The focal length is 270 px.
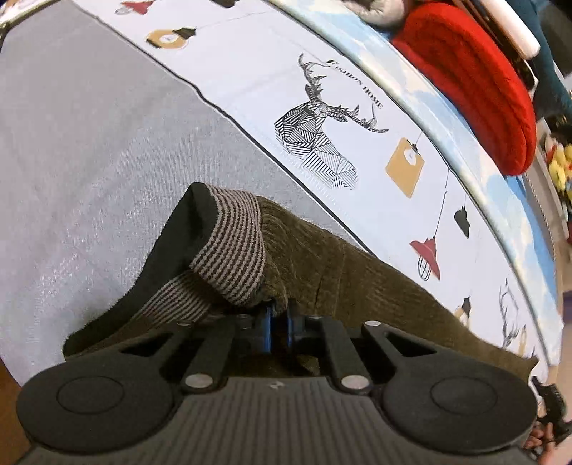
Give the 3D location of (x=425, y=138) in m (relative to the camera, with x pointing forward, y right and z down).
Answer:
(0.436, 0.286, -0.195)

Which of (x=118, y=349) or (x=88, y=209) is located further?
(x=88, y=209)

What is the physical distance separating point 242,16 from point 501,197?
760mm

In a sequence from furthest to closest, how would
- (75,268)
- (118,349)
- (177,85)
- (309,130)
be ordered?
(309,130) → (177,85) → (75,268) → (118,349)

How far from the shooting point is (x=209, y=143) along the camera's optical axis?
0.250 m

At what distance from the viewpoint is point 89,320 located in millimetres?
162

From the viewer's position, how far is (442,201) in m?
0.395

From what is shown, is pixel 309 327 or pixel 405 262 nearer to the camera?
pixel 309 327

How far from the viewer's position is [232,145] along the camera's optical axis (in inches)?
10.21

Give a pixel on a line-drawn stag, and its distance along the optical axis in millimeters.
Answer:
[318, 136], 313 millimeters

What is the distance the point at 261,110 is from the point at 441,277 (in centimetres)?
33.9

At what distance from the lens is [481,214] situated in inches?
18.43

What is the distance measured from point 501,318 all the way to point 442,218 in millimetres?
299

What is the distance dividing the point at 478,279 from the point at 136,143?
0.562 m

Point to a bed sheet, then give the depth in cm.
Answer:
(89, 125), 20.1 cm

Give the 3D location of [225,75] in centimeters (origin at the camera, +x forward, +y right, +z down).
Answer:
(28.5, -6.8, -20.4)

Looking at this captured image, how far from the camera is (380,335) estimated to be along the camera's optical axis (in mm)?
86

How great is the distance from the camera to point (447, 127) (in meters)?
0.499

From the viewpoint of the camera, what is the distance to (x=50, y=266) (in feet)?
0.519
